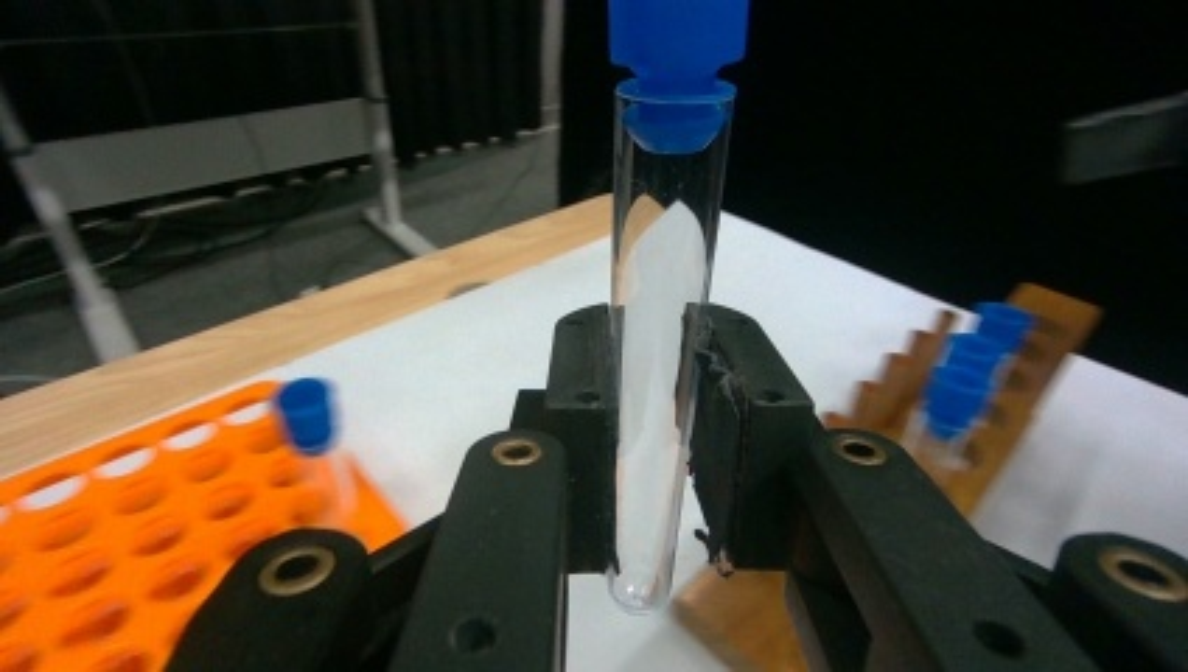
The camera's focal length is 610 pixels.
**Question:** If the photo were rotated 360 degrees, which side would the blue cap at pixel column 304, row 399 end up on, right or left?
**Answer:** left

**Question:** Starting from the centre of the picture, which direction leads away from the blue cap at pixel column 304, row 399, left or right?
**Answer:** right

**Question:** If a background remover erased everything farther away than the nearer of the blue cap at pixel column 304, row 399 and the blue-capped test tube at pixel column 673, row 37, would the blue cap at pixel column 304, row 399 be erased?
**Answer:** yes

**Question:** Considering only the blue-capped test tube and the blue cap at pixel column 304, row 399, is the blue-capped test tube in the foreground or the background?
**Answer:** the foreground

